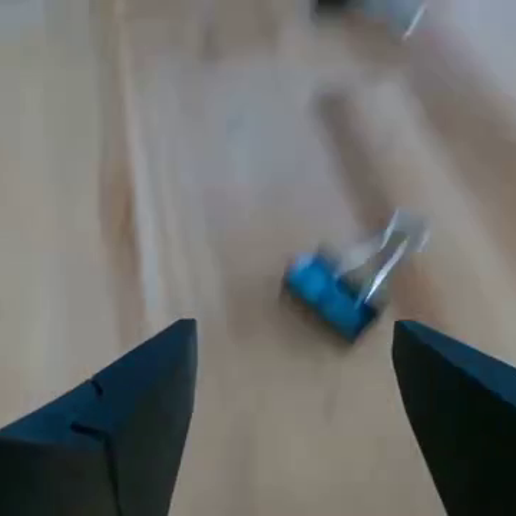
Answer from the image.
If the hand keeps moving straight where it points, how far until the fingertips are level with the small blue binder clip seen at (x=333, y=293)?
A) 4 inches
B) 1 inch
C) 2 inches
C
